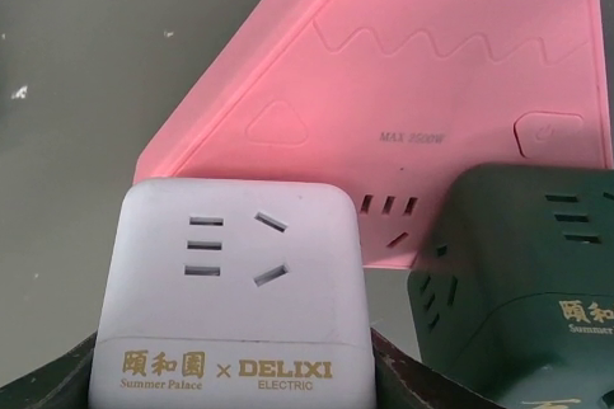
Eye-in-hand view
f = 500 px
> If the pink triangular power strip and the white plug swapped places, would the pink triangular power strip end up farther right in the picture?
no
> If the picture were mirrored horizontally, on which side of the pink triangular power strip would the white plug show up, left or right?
right
